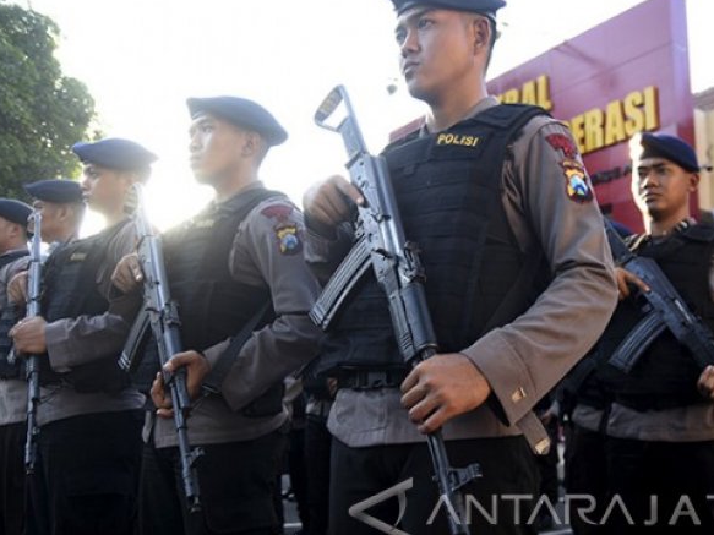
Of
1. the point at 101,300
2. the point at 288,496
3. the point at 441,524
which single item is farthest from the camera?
the point at 288,496

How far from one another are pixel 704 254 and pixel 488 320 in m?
2.03

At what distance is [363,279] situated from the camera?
196cm

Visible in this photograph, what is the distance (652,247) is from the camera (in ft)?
11.4

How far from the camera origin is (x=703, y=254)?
11.1ft

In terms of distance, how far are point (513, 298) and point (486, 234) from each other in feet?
0.54

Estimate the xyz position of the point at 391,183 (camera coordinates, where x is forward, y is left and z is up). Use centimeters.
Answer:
(195, -9, 21)

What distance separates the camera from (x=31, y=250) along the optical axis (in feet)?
13.6

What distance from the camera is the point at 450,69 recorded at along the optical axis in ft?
6.67

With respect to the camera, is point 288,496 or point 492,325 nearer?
point 492,325

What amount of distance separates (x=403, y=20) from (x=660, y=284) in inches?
74.6

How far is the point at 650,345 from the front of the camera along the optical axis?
329 cm

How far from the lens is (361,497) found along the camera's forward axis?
5.98ft

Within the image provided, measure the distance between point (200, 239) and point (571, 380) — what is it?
6.30 feet

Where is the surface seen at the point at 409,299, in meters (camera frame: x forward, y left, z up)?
(1.71, -0.12, -0.07)

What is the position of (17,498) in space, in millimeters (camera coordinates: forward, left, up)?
(4258, 1841, -1257)

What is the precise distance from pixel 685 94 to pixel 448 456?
34.4ft

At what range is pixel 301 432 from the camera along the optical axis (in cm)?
707

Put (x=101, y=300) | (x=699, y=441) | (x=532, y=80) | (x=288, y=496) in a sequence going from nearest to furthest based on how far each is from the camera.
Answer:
(x=699, y=441) < (x=101, y=300) < (x=288, y=496) < (x=532, y=80)

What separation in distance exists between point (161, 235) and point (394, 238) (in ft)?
5.23

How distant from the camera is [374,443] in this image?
1.81 m

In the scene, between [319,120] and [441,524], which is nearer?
[441,524]
